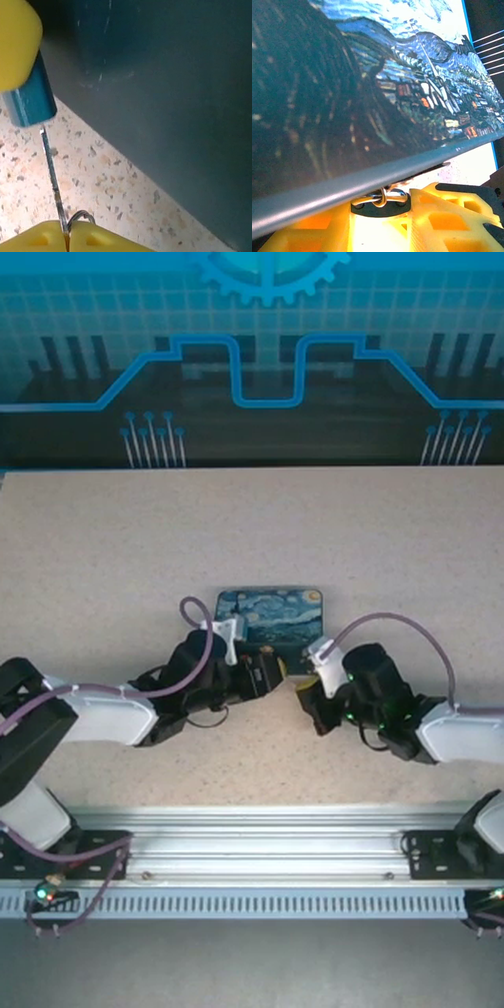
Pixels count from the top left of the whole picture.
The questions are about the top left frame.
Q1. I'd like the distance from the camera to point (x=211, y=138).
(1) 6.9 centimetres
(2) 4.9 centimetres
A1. 1

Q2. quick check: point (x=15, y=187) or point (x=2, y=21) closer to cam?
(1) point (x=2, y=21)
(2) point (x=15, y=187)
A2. 1

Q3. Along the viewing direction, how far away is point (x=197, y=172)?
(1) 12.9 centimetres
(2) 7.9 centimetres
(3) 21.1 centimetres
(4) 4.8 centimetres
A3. 2

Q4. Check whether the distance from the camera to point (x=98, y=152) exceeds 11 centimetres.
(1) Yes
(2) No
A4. 1

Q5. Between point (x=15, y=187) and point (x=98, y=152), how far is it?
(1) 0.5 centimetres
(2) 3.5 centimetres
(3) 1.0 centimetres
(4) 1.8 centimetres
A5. 2

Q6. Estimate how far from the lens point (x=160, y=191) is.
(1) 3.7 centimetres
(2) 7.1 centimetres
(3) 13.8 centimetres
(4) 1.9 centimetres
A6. 3

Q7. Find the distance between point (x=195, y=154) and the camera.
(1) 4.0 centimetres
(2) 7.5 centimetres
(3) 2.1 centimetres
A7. 2

